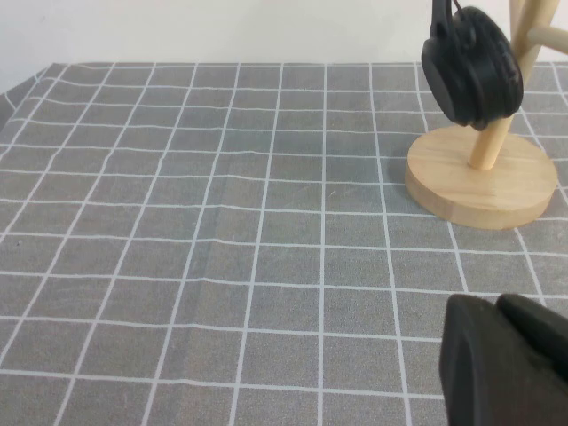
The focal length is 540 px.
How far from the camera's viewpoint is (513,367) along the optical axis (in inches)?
3.18

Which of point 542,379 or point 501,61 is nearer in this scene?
point 542,379

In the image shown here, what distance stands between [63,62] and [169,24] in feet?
0.437

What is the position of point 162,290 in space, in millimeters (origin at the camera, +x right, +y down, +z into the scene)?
(-77, 47, 358)

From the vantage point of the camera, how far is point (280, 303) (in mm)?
348

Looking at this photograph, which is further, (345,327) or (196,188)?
(196,188)

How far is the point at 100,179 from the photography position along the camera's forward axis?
45.3 centimetres

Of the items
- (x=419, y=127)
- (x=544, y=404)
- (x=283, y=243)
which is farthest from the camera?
(x=419, y=127)

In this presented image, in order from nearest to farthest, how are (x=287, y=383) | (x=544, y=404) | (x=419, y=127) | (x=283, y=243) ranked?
(x=544, y=404) → (x=287, y=383) → (x=283, y=243) → (x=419, y=127)

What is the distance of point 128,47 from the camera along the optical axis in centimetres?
59.5

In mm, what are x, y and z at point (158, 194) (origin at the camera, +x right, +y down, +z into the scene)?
(-97, -20, 436)

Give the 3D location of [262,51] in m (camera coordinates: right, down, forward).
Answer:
(-0.018, -0.186, 0.594)

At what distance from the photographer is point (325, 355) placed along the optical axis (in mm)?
317

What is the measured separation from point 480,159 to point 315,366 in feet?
0.712

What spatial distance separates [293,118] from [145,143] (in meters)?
0.142

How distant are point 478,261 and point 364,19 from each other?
0.312 m

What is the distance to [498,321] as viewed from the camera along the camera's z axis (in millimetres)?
98

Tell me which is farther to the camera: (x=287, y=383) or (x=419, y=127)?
(x=419, y=127)

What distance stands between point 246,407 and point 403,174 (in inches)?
9.53

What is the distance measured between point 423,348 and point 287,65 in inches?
15.20

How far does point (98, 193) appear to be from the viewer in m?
0.440

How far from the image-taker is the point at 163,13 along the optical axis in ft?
1.868

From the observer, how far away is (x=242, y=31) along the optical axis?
58.0cm
